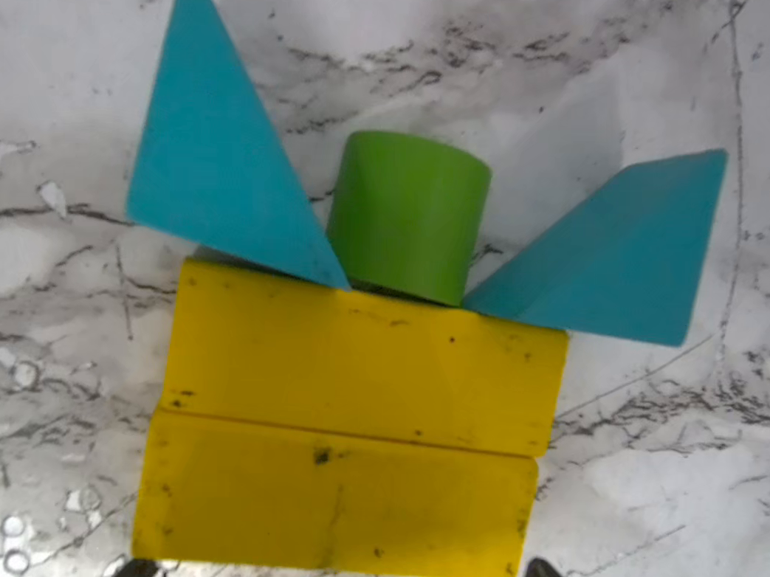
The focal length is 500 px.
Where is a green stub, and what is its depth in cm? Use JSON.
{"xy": [405, 221], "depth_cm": 10.5}
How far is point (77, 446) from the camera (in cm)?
11.1
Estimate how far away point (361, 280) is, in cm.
10.8
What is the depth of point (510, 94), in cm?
12.4
